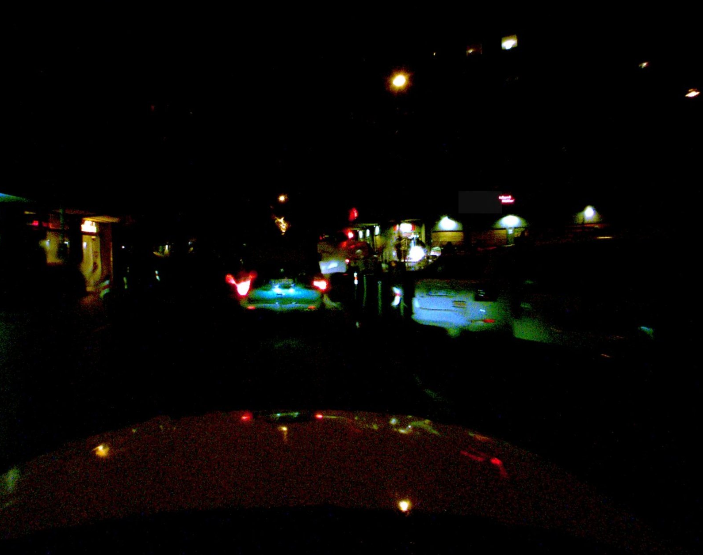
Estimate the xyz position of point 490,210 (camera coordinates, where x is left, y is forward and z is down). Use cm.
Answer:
(-961, 3235, -476)

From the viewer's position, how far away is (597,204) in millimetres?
30821

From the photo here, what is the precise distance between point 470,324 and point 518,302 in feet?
6.44

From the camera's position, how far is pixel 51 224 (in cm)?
1301

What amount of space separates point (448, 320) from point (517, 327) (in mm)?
2190

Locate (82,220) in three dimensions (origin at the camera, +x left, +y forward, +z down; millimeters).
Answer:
(10304, 14914, -2114)

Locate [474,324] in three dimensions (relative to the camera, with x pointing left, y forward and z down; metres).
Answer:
(-1.71, 6.59, 0.64)

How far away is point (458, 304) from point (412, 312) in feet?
3.54

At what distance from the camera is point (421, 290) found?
7.73 m

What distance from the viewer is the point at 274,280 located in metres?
8.74

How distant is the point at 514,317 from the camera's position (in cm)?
472

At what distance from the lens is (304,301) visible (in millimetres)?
8779

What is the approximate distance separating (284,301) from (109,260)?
13451mm

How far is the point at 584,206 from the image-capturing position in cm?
2719

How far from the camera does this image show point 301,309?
8.82 m

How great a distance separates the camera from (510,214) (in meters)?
33.9

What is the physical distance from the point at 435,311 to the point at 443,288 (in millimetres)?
366
